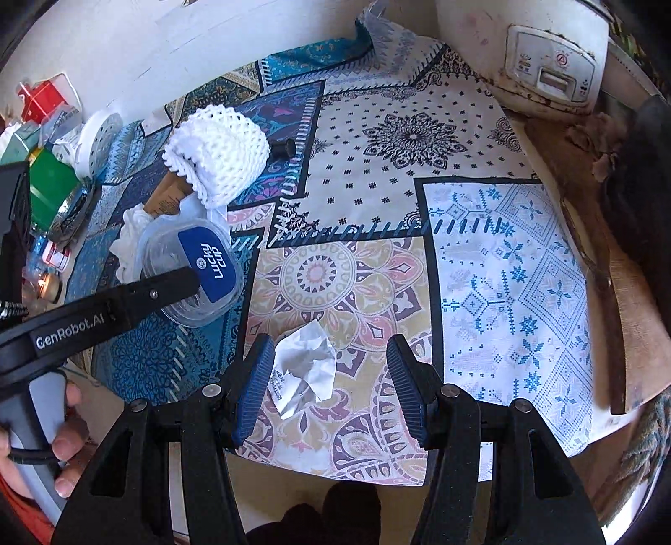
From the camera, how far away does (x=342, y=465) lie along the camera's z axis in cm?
12.6

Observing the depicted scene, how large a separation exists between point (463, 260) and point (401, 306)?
0.054 metres

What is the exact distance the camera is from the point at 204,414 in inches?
2.48

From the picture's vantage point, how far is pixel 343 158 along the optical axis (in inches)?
8.97

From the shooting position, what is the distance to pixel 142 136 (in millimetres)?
434

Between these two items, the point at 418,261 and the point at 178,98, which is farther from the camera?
the point at 178,98

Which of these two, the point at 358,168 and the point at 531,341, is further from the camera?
the point at 358,168

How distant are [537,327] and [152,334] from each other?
0.314 meters

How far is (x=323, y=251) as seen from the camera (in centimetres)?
18.9

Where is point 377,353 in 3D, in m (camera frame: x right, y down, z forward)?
(0.030, 0.046, 0.150)

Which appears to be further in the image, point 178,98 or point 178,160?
point 178,98

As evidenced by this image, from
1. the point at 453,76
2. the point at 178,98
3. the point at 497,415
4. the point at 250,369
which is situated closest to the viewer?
the point at 497,415

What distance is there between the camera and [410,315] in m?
0.153

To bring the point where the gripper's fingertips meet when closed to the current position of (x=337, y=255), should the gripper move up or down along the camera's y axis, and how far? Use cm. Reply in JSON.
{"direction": "up", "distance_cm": 5.2}

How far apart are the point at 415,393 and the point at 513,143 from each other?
25.9 centimetres

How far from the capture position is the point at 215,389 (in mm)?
75

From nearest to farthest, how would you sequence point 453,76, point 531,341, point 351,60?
point 531,341 < point 453,76 < point 351,60

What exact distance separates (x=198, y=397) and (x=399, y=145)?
24.9 centimetres

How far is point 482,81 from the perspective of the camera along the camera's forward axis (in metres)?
0.186

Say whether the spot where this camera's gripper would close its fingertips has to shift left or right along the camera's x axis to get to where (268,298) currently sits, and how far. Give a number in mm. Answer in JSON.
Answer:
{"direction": "left", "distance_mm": 45}

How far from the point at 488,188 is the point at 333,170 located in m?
0.139

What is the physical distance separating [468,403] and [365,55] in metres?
0.467

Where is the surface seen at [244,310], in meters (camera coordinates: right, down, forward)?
(-0.063, 0.024, 0.186)

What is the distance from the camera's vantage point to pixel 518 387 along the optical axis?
0.115 meters

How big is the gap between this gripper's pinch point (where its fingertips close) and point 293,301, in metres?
0.059

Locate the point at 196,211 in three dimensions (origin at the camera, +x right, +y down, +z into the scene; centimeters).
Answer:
(-13.4, -6.6, 23.1)

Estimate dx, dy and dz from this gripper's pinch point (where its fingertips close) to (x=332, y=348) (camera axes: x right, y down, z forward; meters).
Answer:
(0.002, 0.008, 0.028)
